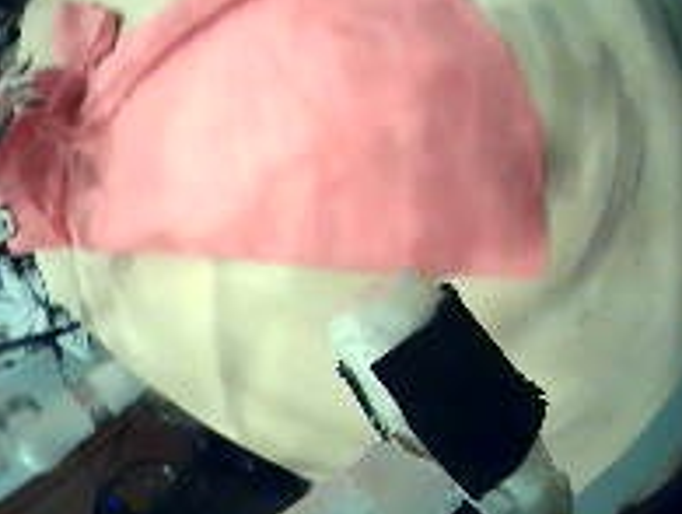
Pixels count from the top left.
Prompt: Tell me the distance from the viewpoint to the spot at (x=257, y=260). (Unit: m) Format: JSON
Response: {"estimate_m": 0.186}

Prompt: Work out how far the spot at (x=372, y=120) is from the camera's viewpoint. (Unit: m) Format: JSON
Response: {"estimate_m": 0.140}

Prompt: What's nearer the camera in this picture, the spot at (x=295, y=64) or the spot at (x=138, y=162)? Format: JSON
Response: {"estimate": "spot at (x=295, y=64)"}

Prompt: Next: the spot at (x=358, y=204) or the spot at (x=222, y=288), which is closer to the camera? Format: JSON
Response: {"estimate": "spot at (x=358, y=204)"}

Prompt: Let me know the depth of the spot at (x=354, y=236). (Unit: m) Format: JSON
Response: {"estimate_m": 0.166}

